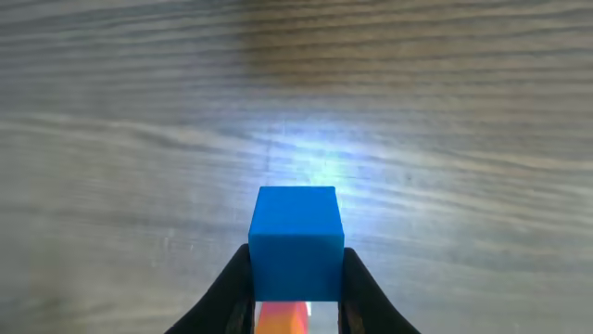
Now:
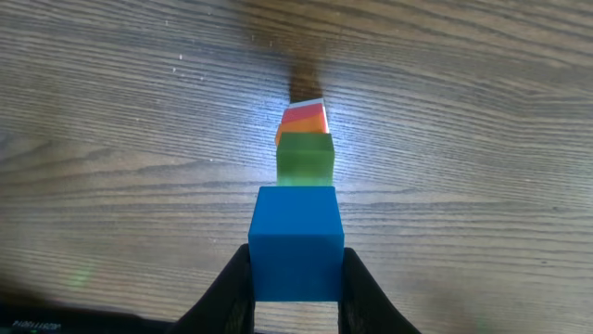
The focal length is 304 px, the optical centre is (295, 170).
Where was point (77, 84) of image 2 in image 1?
[81, 254]
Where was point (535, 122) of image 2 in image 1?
[514, 276]
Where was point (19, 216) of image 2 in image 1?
out of view
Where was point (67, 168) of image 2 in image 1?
[71, 320]
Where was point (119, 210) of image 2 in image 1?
out of view
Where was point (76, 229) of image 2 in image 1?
out of view
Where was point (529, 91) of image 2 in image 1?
[504, 251]
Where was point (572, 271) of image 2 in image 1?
out of view
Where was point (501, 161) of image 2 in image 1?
[487, 311]
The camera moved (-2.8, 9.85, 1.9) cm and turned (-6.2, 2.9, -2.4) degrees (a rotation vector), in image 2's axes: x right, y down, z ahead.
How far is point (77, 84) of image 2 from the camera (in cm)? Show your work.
Match in image 1: (81, 254)
Lens distortion: small
With the camera's turn undone = (81, 254) rotated by (6.2, -2.9, 2.4) degrees = (60, 213)
Disparity in y = 213 − 84 = 129 px
Pixels from centre = 213 − 170 = 43 px
Depth = (focal length × move down − pixels from centre × move ahead) ÷ disparity = (304 × 9.85 − 43 × 1.9) ÷ 129 = (2994.4 − 81.7) ÷ 129 = 2912.7 ÷ 129 = 22.6 cm
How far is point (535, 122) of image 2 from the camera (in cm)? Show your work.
Match in image 1: (514, 276)
Lens distortion: small
With the camera's turn undone = (514, 276) rotated by (6.2, -2.9, 2.4) degrees = (481, 246)
Disparity in y = 246 − 122 = 124 px
Pixels from centre = 246 − 170 = 76 px
Depth = (focal length × move down − pixels from centre × move ahead) ÷ disparity = (304 × 9.85 − 76 × 1.9) ÷ 124 = (2994.4 − 144.4) ÷ 124 = 2850 ÷ 124 = 23.0 cm
